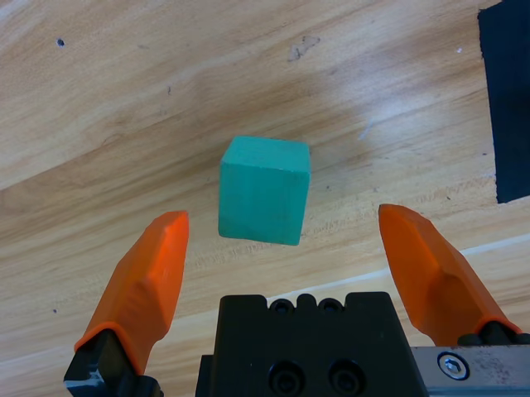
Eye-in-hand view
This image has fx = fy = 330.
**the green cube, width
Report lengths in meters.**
~0.040 metres

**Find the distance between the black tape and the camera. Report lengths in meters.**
~0.158 metres

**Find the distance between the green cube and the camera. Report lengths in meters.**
~0.148 metres

